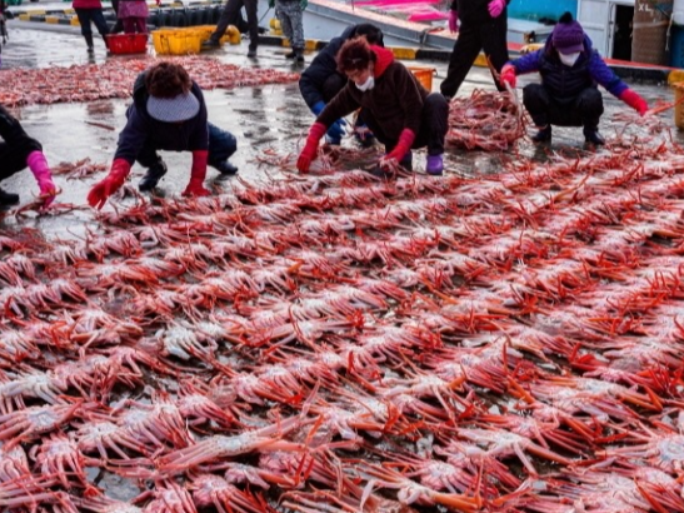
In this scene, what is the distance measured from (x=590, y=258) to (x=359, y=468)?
192 cm

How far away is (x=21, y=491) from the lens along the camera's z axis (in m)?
2.19

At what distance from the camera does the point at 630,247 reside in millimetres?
3861

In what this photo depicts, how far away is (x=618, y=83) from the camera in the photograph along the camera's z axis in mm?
5946

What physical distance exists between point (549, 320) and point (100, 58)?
1184 cm

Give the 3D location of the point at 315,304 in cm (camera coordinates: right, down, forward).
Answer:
(-10, 19, 328)

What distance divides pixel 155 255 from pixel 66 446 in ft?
5.68

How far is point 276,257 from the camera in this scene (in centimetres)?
395

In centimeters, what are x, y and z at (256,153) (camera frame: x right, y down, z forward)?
(-66, -81, 637)

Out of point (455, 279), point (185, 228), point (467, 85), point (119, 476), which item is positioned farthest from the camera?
point (467, 85)

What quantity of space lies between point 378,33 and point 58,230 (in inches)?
106

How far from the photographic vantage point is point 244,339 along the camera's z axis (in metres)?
3.07

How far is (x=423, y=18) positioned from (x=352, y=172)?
12.0m

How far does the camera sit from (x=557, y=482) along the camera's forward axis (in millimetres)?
2114

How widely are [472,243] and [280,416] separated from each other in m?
1.80

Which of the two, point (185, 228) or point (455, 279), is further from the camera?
point (185, 228)

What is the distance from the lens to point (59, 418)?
254 cm

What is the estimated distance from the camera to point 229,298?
11.5 ft

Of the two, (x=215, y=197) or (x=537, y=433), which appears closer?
(x=537, y=433)

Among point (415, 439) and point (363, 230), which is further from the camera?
point (363, 230)

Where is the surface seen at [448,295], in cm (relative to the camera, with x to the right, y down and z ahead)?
(45, 17, 339)

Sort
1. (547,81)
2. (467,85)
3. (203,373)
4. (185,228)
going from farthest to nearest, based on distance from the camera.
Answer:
(467,85), (547,81), (185,228), (203,373)

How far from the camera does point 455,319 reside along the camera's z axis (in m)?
3.13
